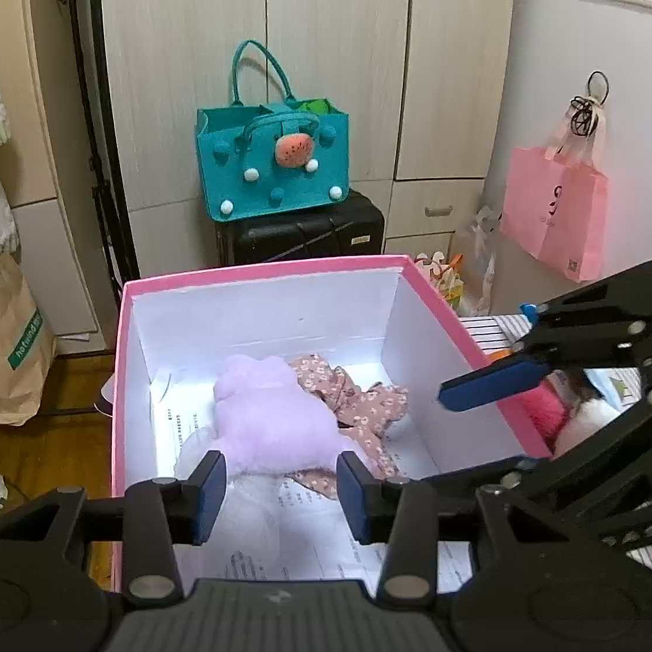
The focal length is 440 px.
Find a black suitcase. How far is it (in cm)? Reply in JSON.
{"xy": [351, 227], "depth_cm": 87.8}
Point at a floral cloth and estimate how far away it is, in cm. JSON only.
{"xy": [370, 411], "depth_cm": 29.1}
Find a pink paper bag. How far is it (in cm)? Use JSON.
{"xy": [554, 190], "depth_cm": 82.2}
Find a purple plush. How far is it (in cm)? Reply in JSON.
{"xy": [272, 427], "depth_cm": 24.6}
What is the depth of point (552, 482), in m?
0.115
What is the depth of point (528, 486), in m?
0.123
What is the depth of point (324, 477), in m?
0.279
